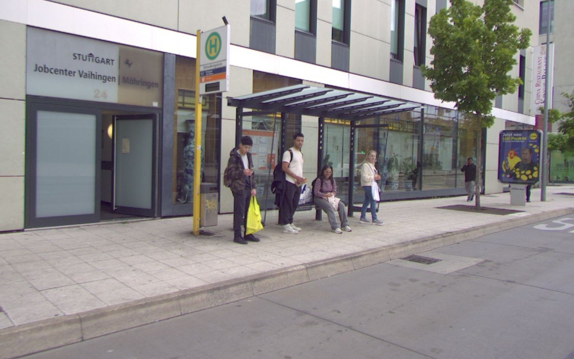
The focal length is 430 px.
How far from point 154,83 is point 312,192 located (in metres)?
3.89

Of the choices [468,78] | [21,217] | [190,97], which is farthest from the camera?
[468,78]

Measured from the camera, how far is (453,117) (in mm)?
18796

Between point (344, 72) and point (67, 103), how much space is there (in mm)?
8210

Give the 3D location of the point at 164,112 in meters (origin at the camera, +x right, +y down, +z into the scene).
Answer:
(-2.54, -1.34, 8.65)

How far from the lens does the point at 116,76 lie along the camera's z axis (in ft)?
26.0

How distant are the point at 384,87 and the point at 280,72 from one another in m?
4.90

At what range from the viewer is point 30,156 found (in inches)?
271

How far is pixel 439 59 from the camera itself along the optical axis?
13.7 m

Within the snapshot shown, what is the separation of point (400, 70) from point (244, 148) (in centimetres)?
1011

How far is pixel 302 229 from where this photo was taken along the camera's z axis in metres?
8.30

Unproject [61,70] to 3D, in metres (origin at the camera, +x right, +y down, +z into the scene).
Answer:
(-3.95, -1.84, 7.12)

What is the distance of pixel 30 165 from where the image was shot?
22.6 feet

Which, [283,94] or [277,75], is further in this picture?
[277,75]

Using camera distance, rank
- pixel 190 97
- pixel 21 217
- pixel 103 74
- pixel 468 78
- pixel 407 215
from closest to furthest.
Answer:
pixel 21 217
pixel 103 74
pixel 190 97
pixel 407 215
pixel 468 78

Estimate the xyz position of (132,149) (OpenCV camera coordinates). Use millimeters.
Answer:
(-3281, -606, 8844)

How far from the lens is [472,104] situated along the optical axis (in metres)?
13.6

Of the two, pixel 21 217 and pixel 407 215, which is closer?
pixel 21 217

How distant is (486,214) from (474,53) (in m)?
4.78

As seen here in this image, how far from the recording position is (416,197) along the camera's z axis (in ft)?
54.7

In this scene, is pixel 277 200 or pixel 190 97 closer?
pixel 277 200

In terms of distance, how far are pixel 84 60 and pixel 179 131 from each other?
2.76 meters

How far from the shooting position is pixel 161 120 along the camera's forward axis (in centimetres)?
865
